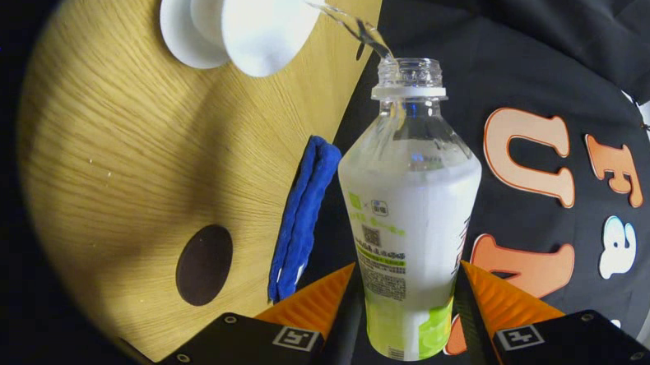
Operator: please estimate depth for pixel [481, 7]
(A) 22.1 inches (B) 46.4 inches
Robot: (A) 22.1 inches
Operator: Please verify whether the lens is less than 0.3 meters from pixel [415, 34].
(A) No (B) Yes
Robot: (A) No
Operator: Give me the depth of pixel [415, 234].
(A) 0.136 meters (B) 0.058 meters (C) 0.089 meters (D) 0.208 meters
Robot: (C) 0.089 meters
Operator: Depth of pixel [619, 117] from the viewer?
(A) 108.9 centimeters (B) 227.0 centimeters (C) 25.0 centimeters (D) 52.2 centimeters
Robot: (D) 52.2 centimeters
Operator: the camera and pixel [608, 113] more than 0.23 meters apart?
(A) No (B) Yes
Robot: (B) Yes
